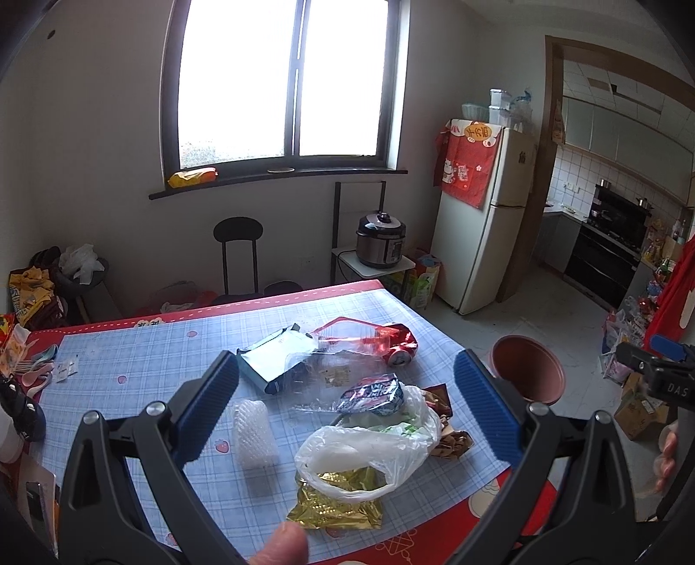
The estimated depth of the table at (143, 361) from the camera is 47 cm.
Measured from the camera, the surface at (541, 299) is 214 cm away.
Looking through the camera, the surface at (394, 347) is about 53 cm away.
